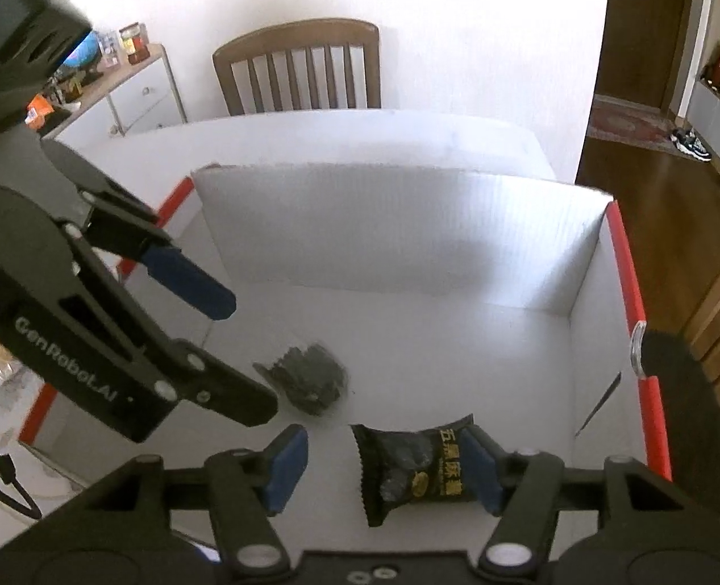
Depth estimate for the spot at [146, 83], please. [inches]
It's roughly 42.0 in from the lens.

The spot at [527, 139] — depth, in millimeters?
476 mm from the camera.

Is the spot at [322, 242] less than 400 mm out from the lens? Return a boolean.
true

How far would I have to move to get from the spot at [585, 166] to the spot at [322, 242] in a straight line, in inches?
Looks like 76.5 in.

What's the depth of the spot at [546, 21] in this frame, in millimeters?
Its depth is about 886 mm.

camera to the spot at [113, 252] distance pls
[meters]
About 0.176 m.

